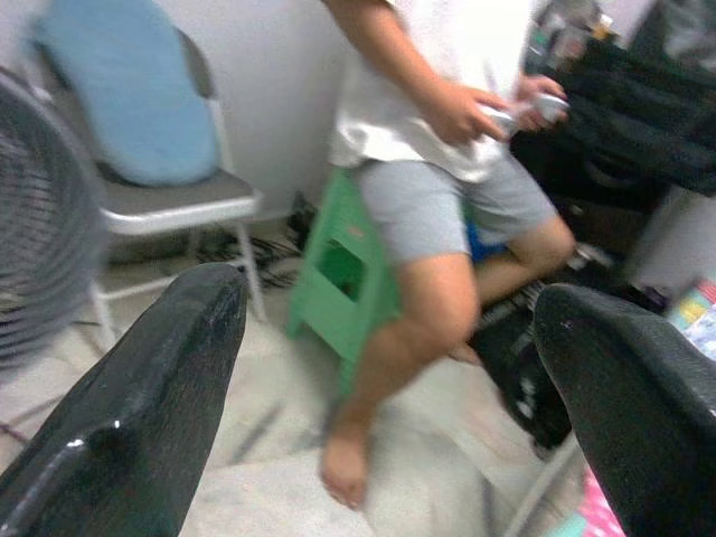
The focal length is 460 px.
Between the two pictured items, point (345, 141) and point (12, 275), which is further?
point (345, 141)

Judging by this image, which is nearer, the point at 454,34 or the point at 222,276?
the point at 222,276

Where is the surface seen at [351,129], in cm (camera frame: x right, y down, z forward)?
(-2.6, -26.7, 85.2)

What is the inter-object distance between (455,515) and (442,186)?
651 millimetres

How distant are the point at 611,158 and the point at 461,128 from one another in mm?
528

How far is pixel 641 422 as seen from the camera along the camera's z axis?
0.222 feet

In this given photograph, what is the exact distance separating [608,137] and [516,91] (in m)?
0.318

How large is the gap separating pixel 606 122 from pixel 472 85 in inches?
18.35

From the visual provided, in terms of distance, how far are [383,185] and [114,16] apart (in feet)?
2.401

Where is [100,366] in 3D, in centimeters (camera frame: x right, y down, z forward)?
(-3.7, 1.3, 6.4)

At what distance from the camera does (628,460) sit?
71mm

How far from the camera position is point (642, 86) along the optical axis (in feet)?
3.282

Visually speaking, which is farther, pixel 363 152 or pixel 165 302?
pixel 363 152

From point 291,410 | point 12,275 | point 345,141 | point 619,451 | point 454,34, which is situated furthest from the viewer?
point 291,410

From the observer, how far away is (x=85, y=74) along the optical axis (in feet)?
3.065

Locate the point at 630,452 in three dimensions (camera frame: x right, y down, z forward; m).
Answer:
(0.041, 0.028, 0.071)

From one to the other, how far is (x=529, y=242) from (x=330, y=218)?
45.7 cm

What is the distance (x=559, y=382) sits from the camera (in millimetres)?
94

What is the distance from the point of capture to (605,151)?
1065 mm

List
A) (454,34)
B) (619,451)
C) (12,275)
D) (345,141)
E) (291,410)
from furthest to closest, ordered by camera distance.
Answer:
(291,410) → (345,141) → (454,34) → (12,275) → (619,451)

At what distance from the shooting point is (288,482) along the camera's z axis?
0.922 metres

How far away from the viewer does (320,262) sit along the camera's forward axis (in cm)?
115.2

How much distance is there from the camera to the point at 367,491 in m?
0.925
